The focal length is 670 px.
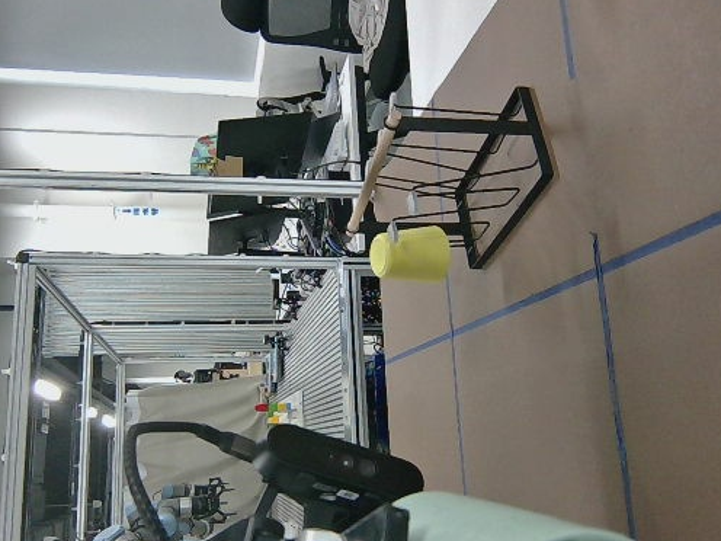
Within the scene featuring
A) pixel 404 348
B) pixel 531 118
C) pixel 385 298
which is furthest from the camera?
pixel 385 298

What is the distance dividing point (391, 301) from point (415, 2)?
0.716m

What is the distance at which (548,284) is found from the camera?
29.78 inches

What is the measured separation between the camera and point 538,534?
0.180 metres

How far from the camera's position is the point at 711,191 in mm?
520

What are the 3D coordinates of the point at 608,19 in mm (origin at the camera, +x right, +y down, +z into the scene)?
(233, -236, 650)

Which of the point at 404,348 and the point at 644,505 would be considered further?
the point at 404,348

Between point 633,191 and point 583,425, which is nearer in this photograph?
point 633,191

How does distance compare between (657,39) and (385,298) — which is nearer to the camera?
(657,39)

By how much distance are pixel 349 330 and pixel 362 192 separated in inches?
52.29

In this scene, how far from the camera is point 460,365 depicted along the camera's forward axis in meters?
1.011

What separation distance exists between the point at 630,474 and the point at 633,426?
0.143 ft

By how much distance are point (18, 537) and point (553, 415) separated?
5.108 ft

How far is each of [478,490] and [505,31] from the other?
24.23 inches

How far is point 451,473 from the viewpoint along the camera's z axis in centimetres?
104.1

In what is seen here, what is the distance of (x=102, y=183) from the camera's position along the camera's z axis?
54.33 inches

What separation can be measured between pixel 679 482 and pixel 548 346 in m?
0.228

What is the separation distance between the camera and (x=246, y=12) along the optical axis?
3341 millimetres

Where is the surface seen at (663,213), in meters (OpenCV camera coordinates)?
(0.251, -0.047, 0.572)

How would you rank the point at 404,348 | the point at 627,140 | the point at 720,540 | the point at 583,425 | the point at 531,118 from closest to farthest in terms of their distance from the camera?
1. the point at 720,540
2. the point at 627,140
3. the point at 583,425
4. the point at 531,118
5. the point at 404,348

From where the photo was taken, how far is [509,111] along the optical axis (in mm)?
836

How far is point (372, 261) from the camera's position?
2.886 feet

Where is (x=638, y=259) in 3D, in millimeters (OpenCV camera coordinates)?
(244, -9, 604)
